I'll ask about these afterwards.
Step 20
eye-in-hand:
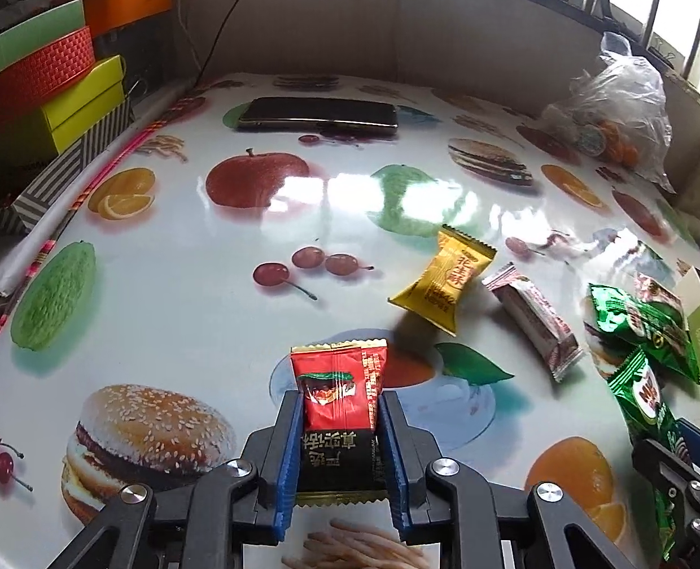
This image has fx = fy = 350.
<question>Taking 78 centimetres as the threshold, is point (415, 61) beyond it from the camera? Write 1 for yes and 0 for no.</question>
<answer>0</answer>
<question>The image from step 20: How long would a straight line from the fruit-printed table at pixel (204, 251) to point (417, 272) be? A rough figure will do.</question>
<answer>13 centimetres.</answer>
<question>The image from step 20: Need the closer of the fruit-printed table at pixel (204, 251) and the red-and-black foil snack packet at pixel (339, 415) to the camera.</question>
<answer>The red-and-black foil snack packet.</answer>
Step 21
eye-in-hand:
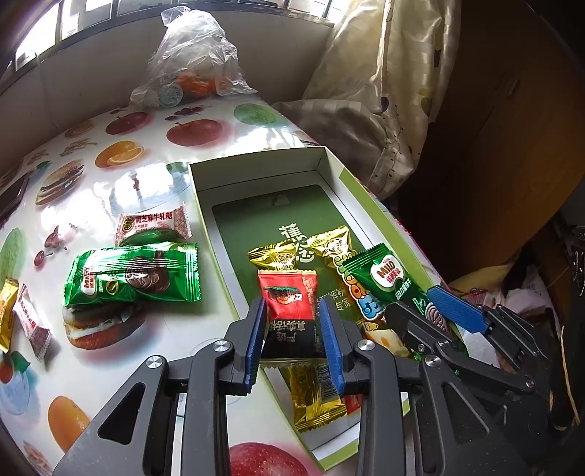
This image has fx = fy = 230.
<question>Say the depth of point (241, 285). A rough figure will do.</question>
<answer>16 centimetres.</answer>
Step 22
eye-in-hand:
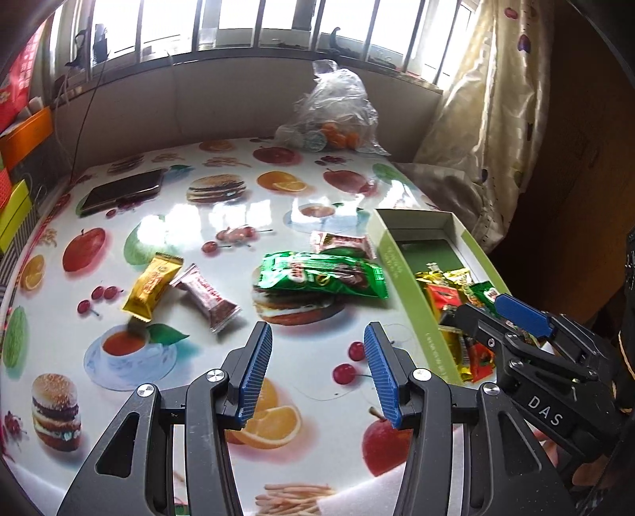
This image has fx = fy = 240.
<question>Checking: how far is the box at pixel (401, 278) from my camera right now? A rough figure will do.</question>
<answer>25 centimetres.</answer>
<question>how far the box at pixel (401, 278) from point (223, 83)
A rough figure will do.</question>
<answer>54 centimetres.</answer>
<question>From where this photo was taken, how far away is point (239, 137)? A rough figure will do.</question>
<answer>50 centimetres.</answer>
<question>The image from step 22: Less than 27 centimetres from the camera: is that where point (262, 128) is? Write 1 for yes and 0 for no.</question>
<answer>0</answer>
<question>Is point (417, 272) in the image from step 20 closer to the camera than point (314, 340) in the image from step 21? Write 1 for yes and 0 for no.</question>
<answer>0</answer>
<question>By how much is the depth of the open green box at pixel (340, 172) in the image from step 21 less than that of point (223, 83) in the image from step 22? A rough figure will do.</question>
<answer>18 centimetres.</answer>
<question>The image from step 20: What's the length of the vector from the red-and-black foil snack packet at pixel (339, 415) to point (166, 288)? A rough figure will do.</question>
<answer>13 centimetres.</answer>
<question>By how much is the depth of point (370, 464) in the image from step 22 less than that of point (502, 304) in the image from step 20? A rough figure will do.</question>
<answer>6 centimetres.</answer>
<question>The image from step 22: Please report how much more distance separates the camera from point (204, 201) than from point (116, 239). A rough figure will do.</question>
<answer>7 centimetres.</answer>
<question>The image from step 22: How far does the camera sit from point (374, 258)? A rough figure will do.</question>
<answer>28 centimetres.</answer>
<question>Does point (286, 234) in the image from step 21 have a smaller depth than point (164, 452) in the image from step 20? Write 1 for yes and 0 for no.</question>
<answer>0</answer>
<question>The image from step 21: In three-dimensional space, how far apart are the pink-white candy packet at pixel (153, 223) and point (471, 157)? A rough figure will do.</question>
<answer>86 centimetres.</answer>
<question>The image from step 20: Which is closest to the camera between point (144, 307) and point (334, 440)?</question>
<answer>Point (334, 440).</answer>
